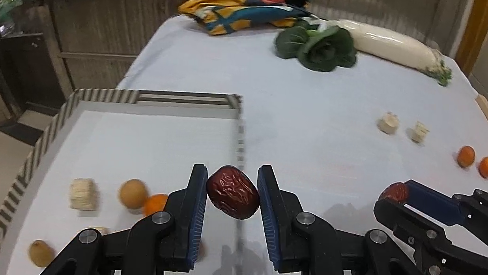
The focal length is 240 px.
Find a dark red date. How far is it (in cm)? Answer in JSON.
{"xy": [233, 193], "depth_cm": 10.8}
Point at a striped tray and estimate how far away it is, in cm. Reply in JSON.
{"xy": [215, 115], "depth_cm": 29.6}
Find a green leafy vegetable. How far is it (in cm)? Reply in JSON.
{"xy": [292, 38], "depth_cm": 42.8}
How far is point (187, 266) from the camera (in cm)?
6.7
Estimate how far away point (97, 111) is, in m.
0.299
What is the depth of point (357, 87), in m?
0.372
